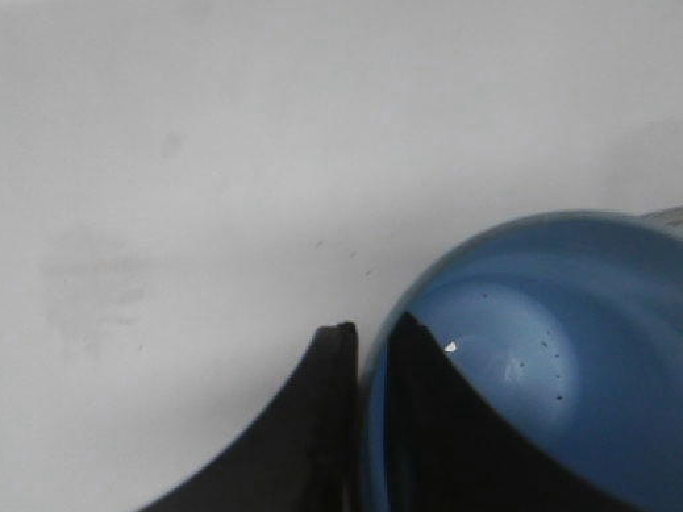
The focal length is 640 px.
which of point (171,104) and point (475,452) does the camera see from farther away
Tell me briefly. Comparing point (171,104) with point (475,452), the object at greater depth is point (171,104).
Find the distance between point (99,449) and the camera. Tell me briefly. Point (99,449) appears at a camera distance of 240mm.
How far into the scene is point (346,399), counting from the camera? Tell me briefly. Along the camera's viewing axis, point (346,399) is 95mm out.
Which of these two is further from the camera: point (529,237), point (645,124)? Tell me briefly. Ranking point (529,237) and point (645,124) by depth, the farther comes out as point (645,124).
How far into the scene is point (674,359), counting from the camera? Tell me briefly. The depth of point (674,359) is 162mm.
